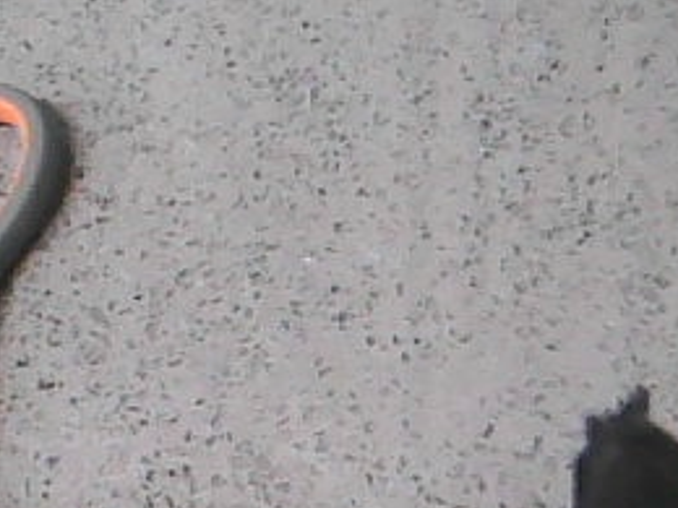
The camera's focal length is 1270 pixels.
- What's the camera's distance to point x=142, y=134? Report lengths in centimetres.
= 31.0
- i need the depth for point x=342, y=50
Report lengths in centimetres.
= 31.4
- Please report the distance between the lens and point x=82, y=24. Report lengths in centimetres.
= 33.0
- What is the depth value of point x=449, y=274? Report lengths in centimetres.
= 28.0
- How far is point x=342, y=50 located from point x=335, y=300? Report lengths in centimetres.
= 6.9
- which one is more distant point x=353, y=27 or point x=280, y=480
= point x=353, y=27
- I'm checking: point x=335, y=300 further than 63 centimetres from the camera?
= No.
